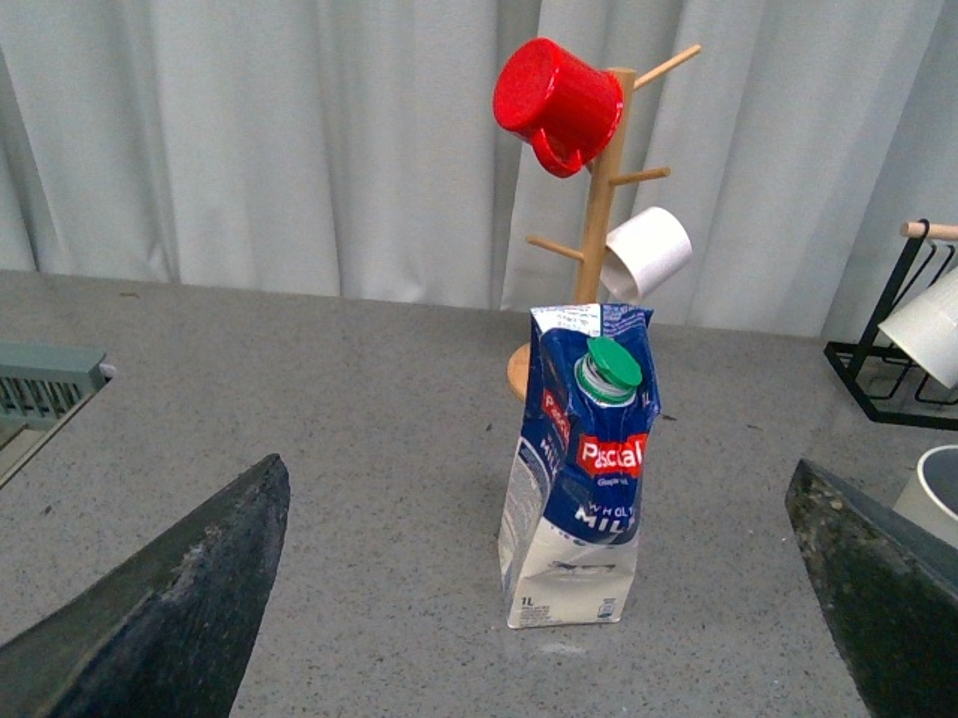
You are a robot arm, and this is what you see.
Q: To grab the cup, should the gripper move toward the left or right side of the image?
[1] right
[2] left
A: [1] right
Q: If a hook dragged the cup horizontally until it reached the nearer side edge of the picture, would it move left or right?
[1] left
[2] right
A: [2] right
